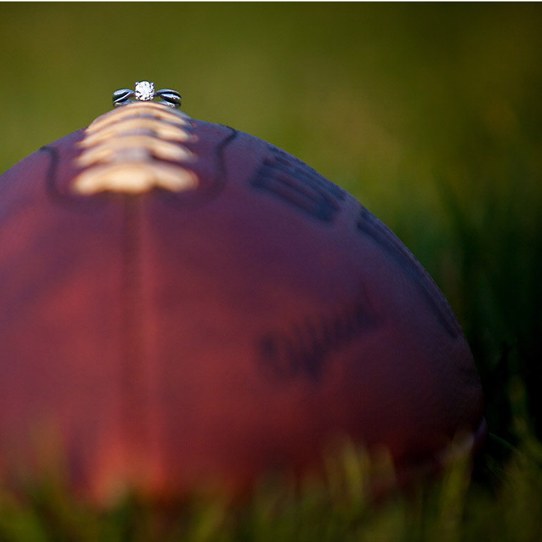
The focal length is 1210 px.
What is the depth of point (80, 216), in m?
0.32
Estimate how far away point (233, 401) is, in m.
0.30
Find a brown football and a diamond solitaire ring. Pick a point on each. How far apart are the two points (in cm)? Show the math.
Brown football: at (158, 321), depth ≈ 30.6 cm
Diamond solitaire ring: at (147, 94), depth ≈ 36.0 cm
Offset across the image ≈ 6.6 cm
Depth offset = 36.0 - 30.6 = 5.4 cm
Distance = sqrt(offset across the image^2 + depth offset^2) = sqrt(6.6^2 + 5.4^2) = 8.5 cm
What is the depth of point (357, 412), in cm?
31.1
